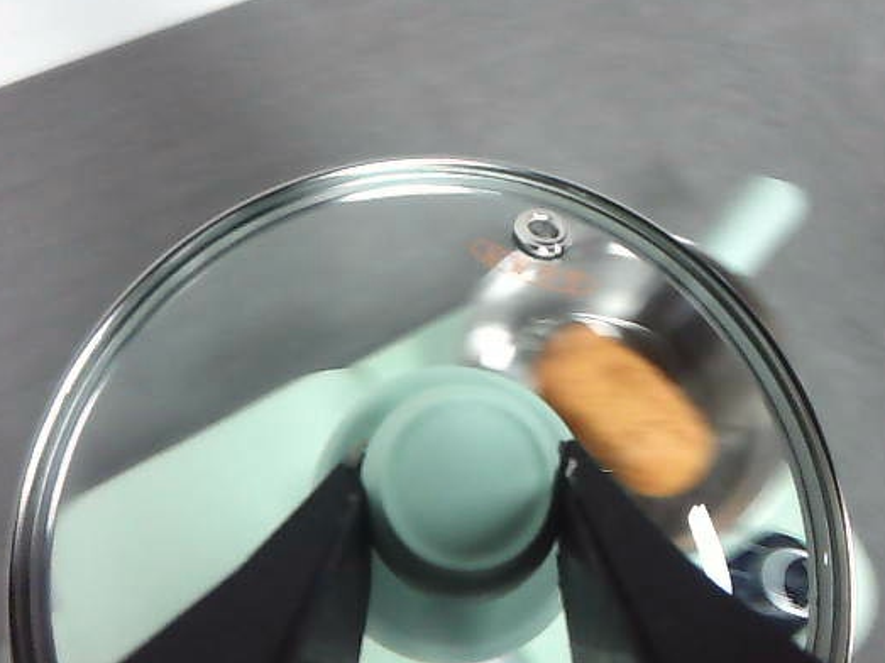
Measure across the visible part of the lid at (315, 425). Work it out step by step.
True size ≈ 15.5 cm
Edge pixels: (44, 425), (816, 425)
Apparent size = 816 − 44 = 772 px
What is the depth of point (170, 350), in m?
0.164
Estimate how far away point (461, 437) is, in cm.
10.9
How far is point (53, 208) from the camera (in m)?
0.499
